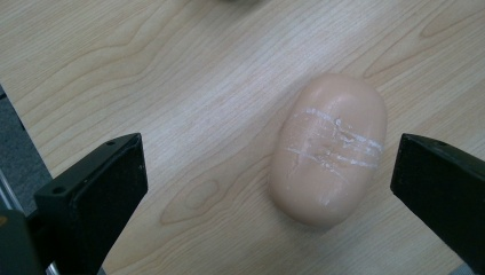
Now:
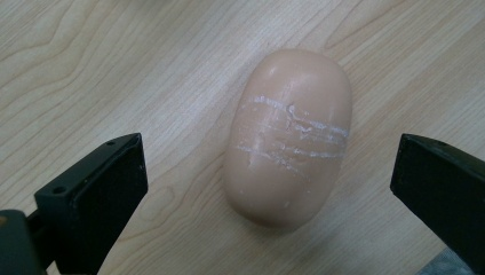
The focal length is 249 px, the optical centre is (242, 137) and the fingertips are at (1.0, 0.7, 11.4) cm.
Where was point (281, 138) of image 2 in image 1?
[327, 144]
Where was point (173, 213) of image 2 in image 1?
[216, 204]
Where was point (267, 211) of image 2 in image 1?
[308, 207]
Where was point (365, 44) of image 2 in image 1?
[398, 77]
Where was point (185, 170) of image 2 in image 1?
[232, 166]
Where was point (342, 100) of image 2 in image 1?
[379, 119]
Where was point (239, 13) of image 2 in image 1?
[293, 39]
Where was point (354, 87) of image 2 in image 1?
[388, 111]
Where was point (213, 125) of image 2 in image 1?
[260, 131]
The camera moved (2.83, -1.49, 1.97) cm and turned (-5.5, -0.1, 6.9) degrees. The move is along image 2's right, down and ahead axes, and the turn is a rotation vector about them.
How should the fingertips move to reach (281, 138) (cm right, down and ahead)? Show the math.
Same point in image 1: (327, 144)
Lens distortion: small
With the camera's turn undone = (327, 144) rotated by (5.5, 0.1, -6.9) degrees = (327, 110)
Disparity in x = 327 - 281 = 46 px
Pixels from centre = 327 - 242 = 85 px
Depth = (focal length * move right - pixels from centre * move ahead) / disparity = (249 * 2.83 - 85 * 1.97) / 46 = (704.67 - 167.45) / 46 = 537.22 / 46 = 11.7 cm
Right of the camera = (x - centre x) * depth / focal length = (281 - 242) * 11.7 / 249 = 1.8 cm
Down from the camera = (y - centre y) * depth / focal length = (138 - 137) * 11.7 / 249 = 0.0 cm
Offset = (right, down, depth) - fingertips = (1.8, 0.0, 11.7) - (1.0, 0.7, 11.4) = (0.8, -0.7, 0.3) cm
Between the fingers? maybe
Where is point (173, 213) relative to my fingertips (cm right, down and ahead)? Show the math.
Same point in image 1: (216, 204)
Lens distortion: small
With the camera's turn undone = (216, 204) rotated by (5.5, 0.1, -6.9) degrees = (224, 182)
Disparity in x = 224 - 173 = 51 px
Pixels from centre = 224 - 242 = -18 px
Depth = (focal length * move right - pixels from centre * move ahead) / disparity = (249 * 2.83 - (-18) * 1.97) / 51 = (704.67 - (-35.46)) / 51 = 740.13 / 51 = 14.5 cm
Right of the camera = (x - centre x) * depth / focal length = (173 - 242) * 14.5 / 249 = -4.0 cm
Down from the camera = (y - centre y) * depth / focal length = (213 - 137) * 14.5 / 249 = 4.4 cm
Offset = (right, down, depth) - fingertips = (-4.0, 4.4, 14.5) - (1.0, 0.7, 11.4) = (-5.0, 3.7, 3.1) cm
Between the fingers? no
